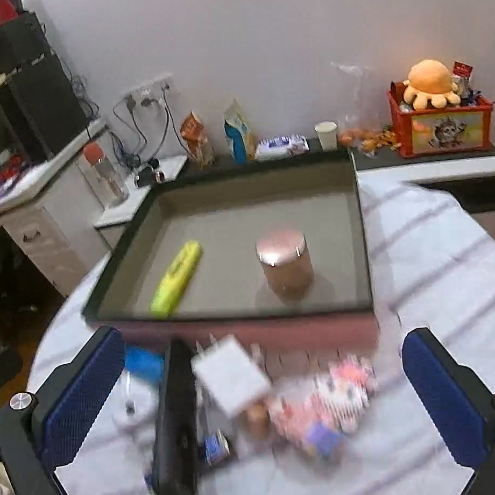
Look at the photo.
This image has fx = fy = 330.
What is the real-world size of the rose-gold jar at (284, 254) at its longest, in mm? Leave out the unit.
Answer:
64
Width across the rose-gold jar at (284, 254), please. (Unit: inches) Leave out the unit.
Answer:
1.7
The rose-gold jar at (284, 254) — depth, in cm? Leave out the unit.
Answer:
28.8
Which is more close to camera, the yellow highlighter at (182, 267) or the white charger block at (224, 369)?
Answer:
white charger block
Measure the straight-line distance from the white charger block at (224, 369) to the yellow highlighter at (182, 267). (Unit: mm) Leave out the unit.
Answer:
173
